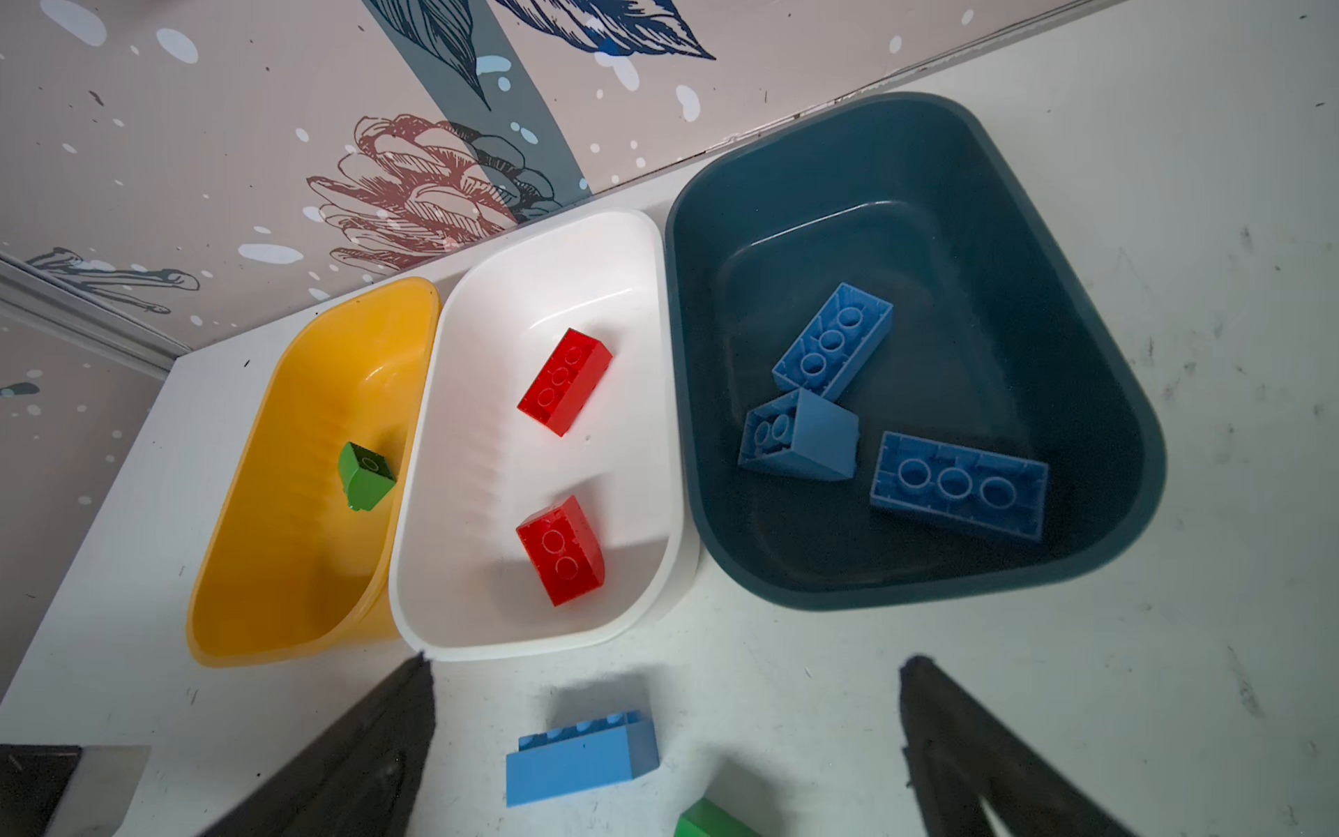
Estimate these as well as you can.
Imagine walking toward the camera from a point far beyond both objects along its line of sight. Which would you reach first, the blue brick at (978, 492) or the green lego at (365, 469)?
the green lego
Does reaching the green lego at (365, 469) with the camera take a longer move than reaching the blue brick at (978, 492)?
yes
If someone looked at this image through the back of the sheet, on which side of the blue lego at (597, 754) would they see the green lego at (365, 469), right or left?
right
Is it accurate to tell a viewer of this photo that the blue lego at (597, 754) sits on the right side of the blue brick at (978, 492)?
no
To have a horizontal scan of the image reach the green lego at (365, 469) before the blue brick at (978, 492), should it begin at the left or right edge?
left
